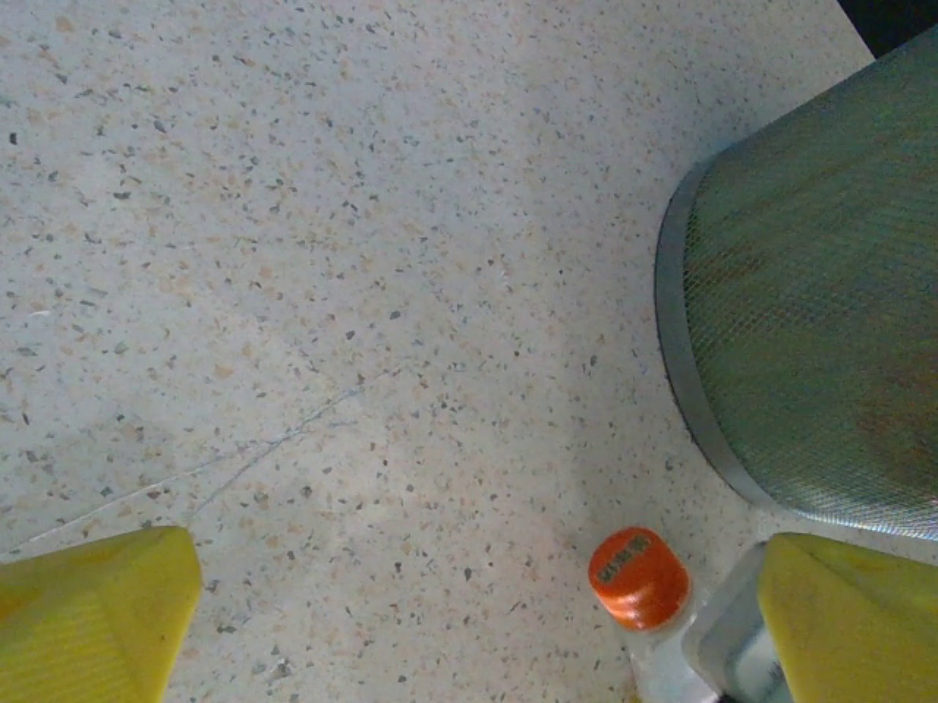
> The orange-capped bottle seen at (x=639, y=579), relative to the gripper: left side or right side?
Right.
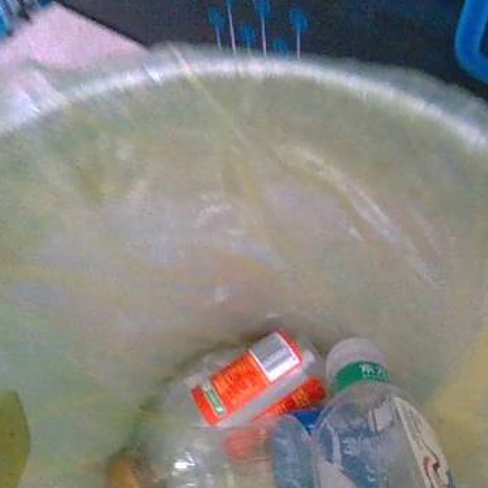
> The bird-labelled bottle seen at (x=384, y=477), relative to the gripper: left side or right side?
Right.
